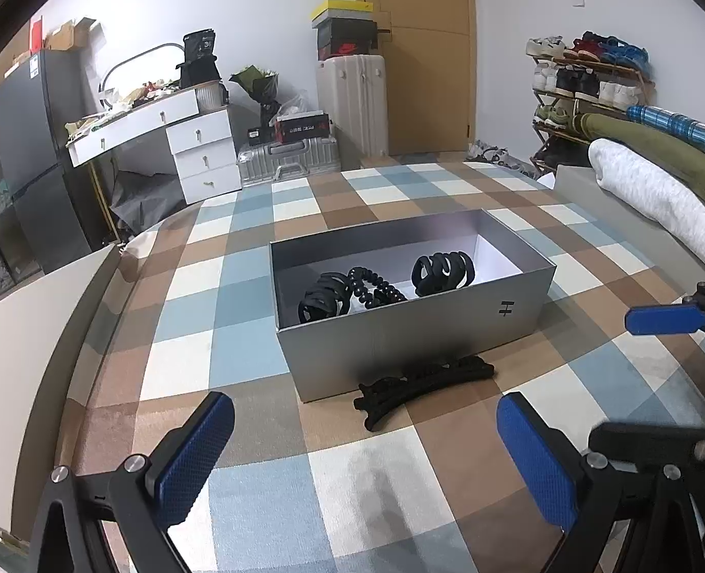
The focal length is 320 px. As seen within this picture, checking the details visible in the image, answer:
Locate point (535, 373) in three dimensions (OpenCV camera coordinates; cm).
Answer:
(12.9, 6.0, 18.9)

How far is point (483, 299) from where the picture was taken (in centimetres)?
17.6

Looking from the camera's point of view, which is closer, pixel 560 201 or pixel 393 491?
pixel 393 491

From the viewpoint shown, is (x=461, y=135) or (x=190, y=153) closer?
(x=190, y=153)

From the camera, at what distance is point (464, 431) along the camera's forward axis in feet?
0.535

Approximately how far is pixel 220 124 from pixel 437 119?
1.552 m

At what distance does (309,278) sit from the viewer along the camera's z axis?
0.817 feet

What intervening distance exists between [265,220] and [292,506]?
361mm

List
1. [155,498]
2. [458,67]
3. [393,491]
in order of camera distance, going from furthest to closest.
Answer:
[458,67], [393,491], [155,498]

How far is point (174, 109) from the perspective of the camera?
1.209 metres

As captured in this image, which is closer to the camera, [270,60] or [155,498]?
[155,498]

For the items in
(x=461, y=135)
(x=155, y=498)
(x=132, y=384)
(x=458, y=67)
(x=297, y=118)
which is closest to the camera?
(x=155, y=498)

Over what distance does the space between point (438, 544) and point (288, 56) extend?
216.9 centimetres

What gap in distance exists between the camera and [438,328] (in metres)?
0.180

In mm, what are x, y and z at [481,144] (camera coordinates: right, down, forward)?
(935, -1067, 2026)

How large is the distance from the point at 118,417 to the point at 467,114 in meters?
2.645

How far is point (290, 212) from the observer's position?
0.432 metres

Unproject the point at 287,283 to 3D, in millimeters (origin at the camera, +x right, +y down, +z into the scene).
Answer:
(-51, -3, 245)

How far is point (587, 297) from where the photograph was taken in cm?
24.6

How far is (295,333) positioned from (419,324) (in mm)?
69

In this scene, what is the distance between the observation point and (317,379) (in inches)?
7.01

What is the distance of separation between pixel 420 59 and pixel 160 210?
1965 millimetres

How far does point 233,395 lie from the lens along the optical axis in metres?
0.196
